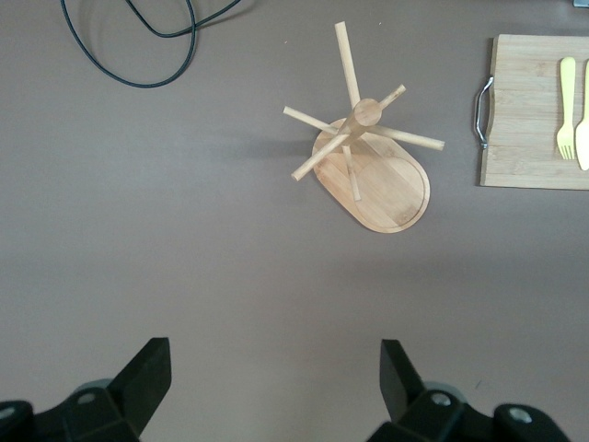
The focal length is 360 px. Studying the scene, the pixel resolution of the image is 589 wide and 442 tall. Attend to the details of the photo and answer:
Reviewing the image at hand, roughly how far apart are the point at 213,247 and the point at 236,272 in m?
0.060

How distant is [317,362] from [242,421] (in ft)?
0.600

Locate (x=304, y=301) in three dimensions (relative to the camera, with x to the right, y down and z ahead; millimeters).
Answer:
(12, 135, 631)

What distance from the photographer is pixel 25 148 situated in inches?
23.93

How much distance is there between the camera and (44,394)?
26.00 inches

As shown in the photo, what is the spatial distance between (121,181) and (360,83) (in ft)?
1.434

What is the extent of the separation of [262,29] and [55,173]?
0.430m

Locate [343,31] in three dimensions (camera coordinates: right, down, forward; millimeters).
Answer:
(42, -175, 320)

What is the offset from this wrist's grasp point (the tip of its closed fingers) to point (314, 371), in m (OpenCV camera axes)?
(0.041, 0.204, 0.482)

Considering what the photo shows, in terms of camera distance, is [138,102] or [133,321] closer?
[138,102]

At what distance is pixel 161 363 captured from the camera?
14.3cm

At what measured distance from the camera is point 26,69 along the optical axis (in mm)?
593

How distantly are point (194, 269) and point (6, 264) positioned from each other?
0.338 metres

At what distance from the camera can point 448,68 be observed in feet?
1.908

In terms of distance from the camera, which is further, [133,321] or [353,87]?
[133,321]

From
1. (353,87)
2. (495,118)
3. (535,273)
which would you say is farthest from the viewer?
(535,273)

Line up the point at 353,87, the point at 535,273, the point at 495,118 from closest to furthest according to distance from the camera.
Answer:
the point at 353,87, the point at 495,118, the point at 535,273

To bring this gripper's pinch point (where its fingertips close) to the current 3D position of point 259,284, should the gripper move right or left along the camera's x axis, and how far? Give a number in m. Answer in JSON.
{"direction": "left", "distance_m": 0.057}

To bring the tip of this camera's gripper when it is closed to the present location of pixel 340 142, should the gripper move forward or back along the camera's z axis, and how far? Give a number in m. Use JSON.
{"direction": "forward", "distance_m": 0.194}

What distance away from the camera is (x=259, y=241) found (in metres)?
0.620

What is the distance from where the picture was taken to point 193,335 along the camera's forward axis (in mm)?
642

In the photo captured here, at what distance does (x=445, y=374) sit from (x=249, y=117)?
572mm

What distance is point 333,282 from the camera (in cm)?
62.6

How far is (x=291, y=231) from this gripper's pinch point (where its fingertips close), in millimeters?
456

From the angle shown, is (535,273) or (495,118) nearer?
(495,118)

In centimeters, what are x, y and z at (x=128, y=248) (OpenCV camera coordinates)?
(-29.8, 4.1, 62.5)

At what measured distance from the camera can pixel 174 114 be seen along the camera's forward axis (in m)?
0.597
